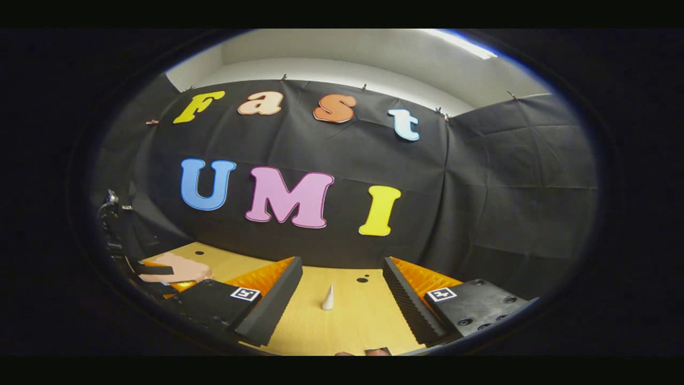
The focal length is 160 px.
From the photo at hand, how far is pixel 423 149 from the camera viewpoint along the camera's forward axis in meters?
0.75

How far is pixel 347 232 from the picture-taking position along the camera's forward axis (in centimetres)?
75.3

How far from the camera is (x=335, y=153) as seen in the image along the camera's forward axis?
67.9 cm

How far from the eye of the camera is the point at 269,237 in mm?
694

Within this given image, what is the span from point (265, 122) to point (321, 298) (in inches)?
36.19

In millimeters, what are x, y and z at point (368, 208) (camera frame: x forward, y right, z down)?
(749, 121, 15)

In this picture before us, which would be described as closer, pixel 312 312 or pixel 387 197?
pixel 312 312

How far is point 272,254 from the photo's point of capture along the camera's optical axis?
0.72m

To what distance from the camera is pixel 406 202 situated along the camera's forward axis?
2.552ft

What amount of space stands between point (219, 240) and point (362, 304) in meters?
0.79

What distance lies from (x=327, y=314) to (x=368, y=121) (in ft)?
3.14

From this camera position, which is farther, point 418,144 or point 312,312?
point 418,144

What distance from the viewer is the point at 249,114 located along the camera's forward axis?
571mm

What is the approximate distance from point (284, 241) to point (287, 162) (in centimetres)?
40.9

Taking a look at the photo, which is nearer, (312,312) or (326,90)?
(312,312)

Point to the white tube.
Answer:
(328, 297)

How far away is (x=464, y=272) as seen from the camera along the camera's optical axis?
23.36 inches

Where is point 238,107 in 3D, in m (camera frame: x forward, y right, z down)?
(0.528, -0.545, -0.581)
